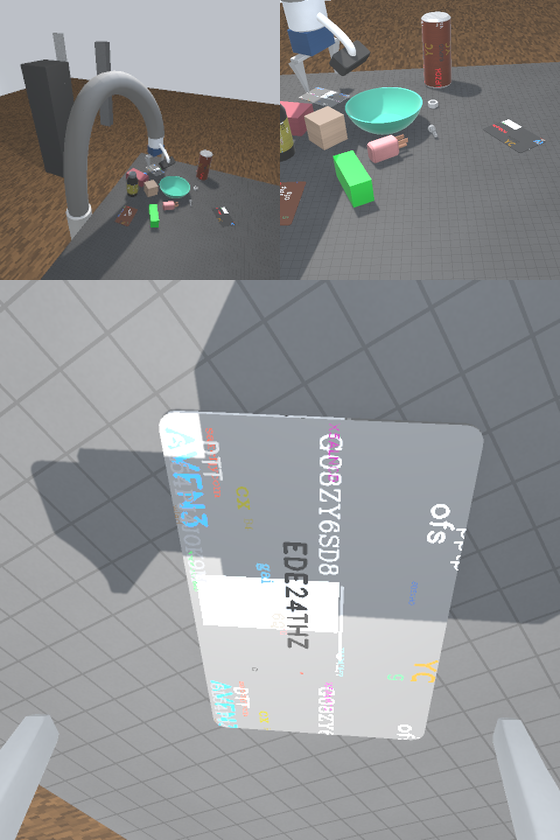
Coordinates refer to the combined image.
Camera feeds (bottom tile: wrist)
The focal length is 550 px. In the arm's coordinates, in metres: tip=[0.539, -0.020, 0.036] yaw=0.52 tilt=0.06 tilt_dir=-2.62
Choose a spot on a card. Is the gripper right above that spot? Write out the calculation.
Card: at (320, 562)
Going straight down, the gripper lands at: (292, 620)
Offset right in the picture ~ 0.005 m
Offset up in the picture ~ 0.015 m
Picture right, in the arm's axes = (cos(yaw), sin(yaw)) = (cos(0.52), sin(0.52)) = (0.868, 0.497)
Picture up, in the arm's axes = (-sin(yaw), cos(yaw)) = (-0.497, 0.868)
Move = offset right * picture right + offset up * picture up = 0.005 * (0.868, 0.497) + 0.015 * (-0.497, 0.868) = (-0.003, 0.016) m
New position = tip + move = (0.539, -0.020) + (-0.003, 0.016) = (0.536, -0.004) m
Length of the move = sqrt((-0.003)**2 + 0.016**2) = 0.016 m
Lined up (within 0.02 m)? 0.016 < 0.02, so yes
